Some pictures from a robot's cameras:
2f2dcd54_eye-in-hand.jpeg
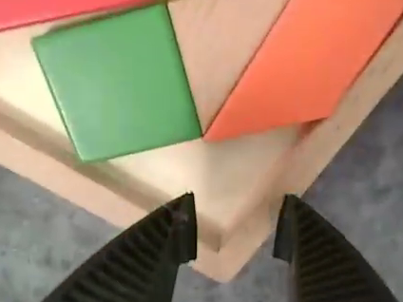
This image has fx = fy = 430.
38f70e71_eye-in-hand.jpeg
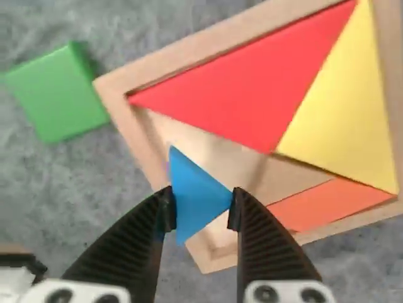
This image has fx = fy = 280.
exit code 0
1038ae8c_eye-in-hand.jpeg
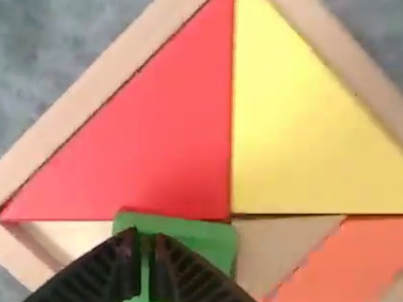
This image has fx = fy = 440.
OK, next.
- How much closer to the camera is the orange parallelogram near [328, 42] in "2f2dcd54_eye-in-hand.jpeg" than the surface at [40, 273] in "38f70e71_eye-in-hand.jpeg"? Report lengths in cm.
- 7.1cm
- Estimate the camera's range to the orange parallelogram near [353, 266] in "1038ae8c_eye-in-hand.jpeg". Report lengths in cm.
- about 13.7cm
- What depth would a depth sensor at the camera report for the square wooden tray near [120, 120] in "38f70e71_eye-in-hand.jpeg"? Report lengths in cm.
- about 12.6cm
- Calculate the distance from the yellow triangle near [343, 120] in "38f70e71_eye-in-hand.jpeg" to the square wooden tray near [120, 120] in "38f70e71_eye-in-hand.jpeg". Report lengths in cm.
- about 9.8cm
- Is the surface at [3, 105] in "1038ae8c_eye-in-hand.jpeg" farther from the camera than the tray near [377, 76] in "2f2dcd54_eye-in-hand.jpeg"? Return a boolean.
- true
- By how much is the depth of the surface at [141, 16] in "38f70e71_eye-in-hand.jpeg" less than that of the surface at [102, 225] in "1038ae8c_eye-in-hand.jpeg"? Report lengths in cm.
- 2.0cm
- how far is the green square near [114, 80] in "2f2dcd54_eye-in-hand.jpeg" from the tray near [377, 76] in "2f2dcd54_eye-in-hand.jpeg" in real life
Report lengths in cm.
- about 6.8cm
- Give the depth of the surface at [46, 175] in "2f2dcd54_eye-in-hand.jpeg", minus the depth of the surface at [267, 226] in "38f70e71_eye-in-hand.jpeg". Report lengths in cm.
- 2.2cm
